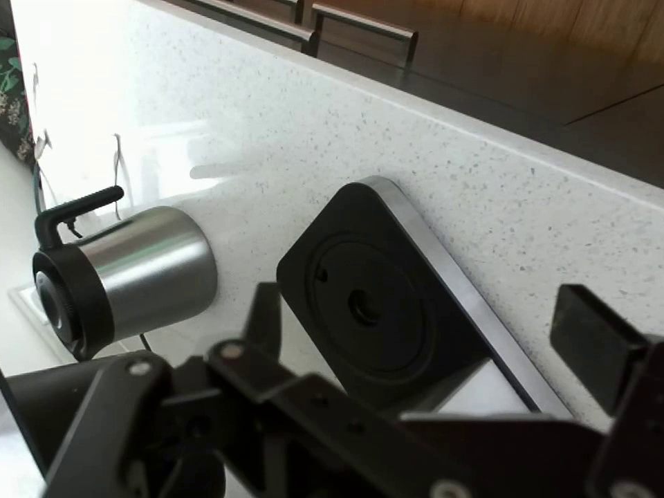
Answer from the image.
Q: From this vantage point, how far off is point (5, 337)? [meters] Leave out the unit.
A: 1.011
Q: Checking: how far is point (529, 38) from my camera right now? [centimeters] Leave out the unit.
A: 114.8
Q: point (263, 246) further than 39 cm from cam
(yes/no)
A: yes
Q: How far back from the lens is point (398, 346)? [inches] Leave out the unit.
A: 16.8
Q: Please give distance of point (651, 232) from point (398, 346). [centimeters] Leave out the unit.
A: 20.2
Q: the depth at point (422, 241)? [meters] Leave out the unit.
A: 0.391
